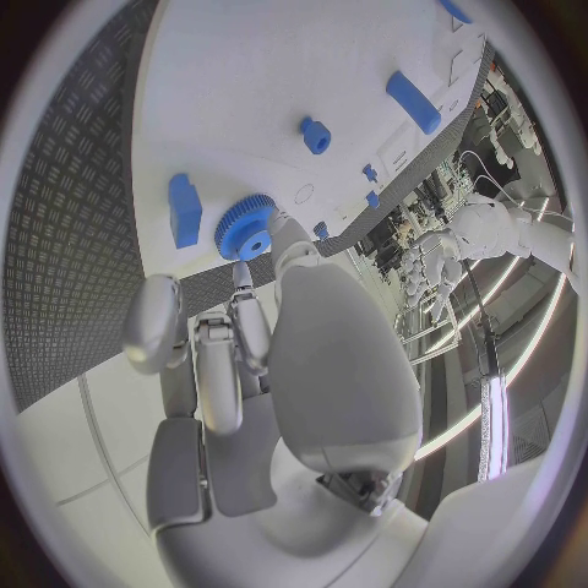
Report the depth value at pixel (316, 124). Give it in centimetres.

7.0 cm

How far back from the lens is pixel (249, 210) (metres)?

0.115 m

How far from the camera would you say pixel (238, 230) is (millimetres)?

124 mm

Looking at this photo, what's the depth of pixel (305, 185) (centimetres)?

15.1 cm

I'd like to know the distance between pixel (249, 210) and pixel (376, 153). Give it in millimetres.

177 mm

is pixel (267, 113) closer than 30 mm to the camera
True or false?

false

